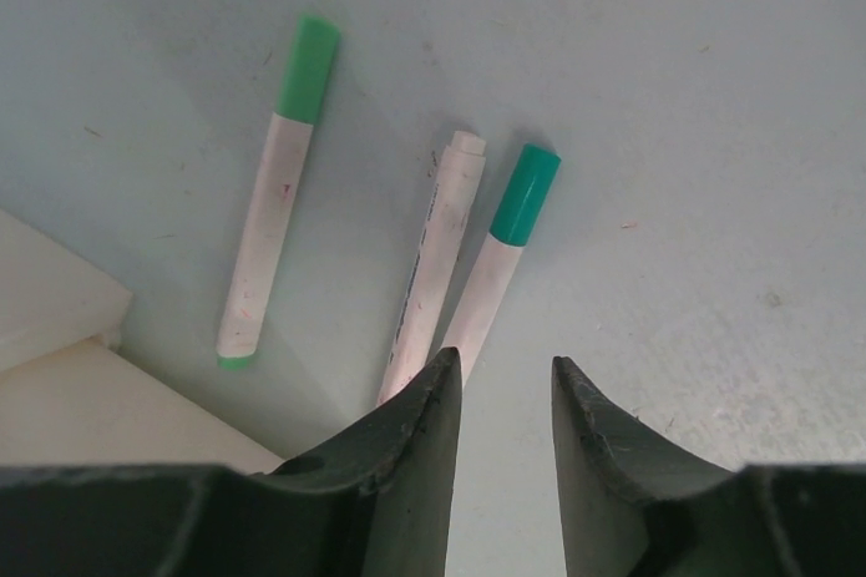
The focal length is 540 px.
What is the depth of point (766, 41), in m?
0.152
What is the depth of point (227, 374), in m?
0.203
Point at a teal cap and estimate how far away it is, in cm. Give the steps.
Position in the image: (537, 162)
Endpoints: (505, 243), (543, 150)
Apparent size = √((543 - 505)² + (243 - 150)²) = 100 px
True size ≈ 3.1 cm
Depth = focal length · true size / apparent size = 540 · 3.1 / 100 = 16.7 cm
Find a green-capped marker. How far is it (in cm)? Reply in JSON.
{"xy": [294, 117], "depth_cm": 16.4}
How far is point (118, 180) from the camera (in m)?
0.185
